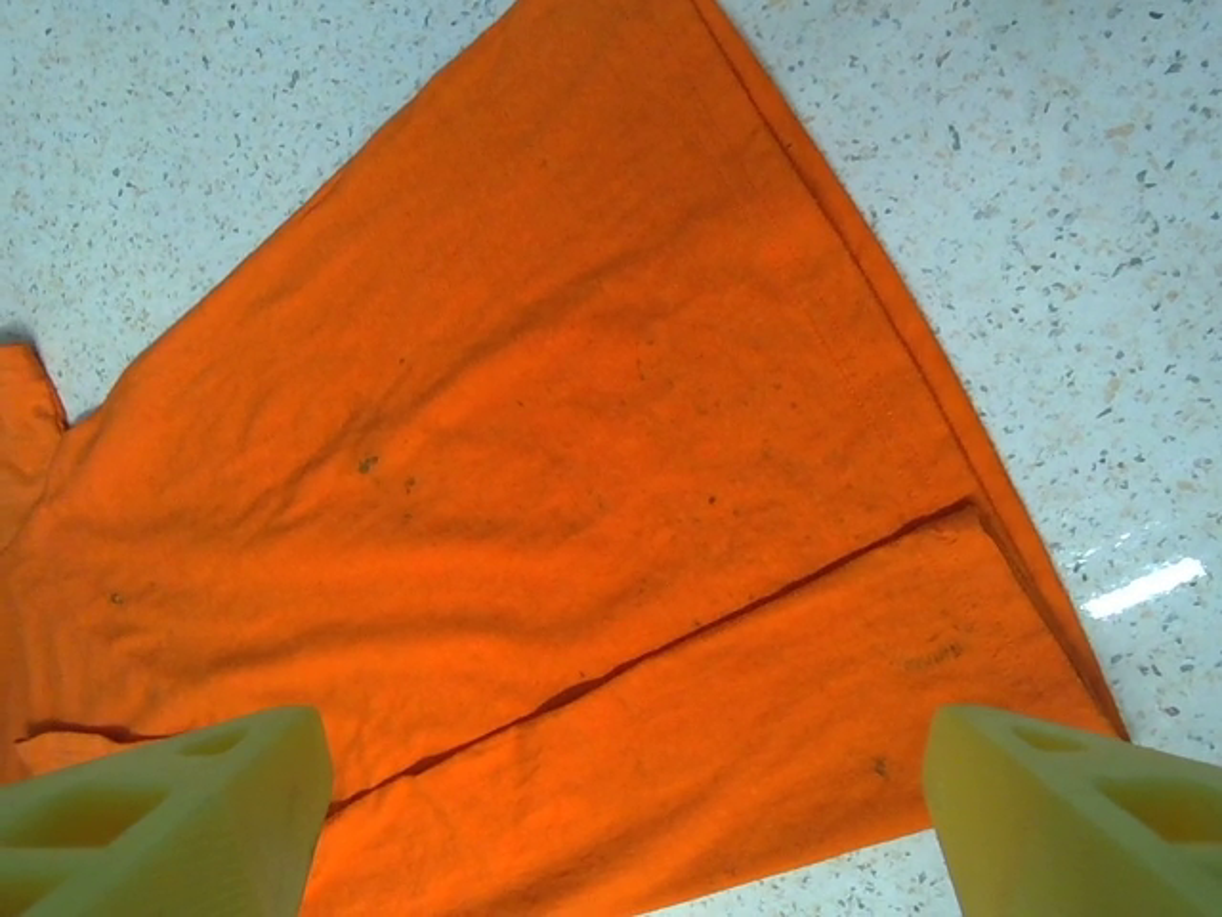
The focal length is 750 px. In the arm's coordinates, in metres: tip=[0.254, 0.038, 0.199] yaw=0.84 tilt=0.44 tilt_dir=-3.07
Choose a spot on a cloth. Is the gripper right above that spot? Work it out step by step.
Cloth: pixel (569, 463)
Where the gripper would land: (790, 480)
Error right in the image ≈ -0.084 m
Error up in the image ≈ 0.004 m
Image right, in the arm's axes = (cos(yaw), sin(yaw)) = (cos(0.84), sin(0.84)) = (0.667, 0.745)
Image up, in the arm's axes = (-sin(yaw), cos(yaw)) = (-0.745, 0.667)
Move = error right × image right + error up × image up = -0.084 × (0.667, 0.745) + 0.004 × (-0.745, 0.667) = (-0.059, -0.060) m
Target = tip + move = (0.254, 0.038) + (-0.059, -0.060) = (0.195, -0.022) m
Length of the move = √((-0.059)² + (-0.060)²) = 0.084 m
Lined up (within 0.02 m)? 0.084 ≥ 0.02, so no
